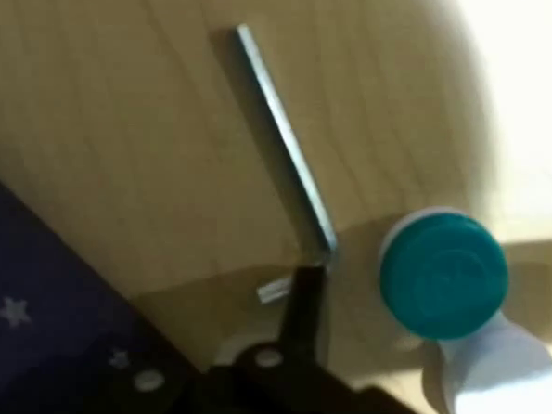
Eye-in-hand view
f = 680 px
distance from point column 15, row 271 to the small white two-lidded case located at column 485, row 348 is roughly 0.107 meters
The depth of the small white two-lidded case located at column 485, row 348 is 0.165 meters.
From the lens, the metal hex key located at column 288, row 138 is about 0.158 meters away.
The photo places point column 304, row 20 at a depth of 0.152 meters.
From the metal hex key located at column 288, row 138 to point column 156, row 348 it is 0.057 meters.
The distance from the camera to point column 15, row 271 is 0.140 meters.
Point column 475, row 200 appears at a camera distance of 0.165 meters.
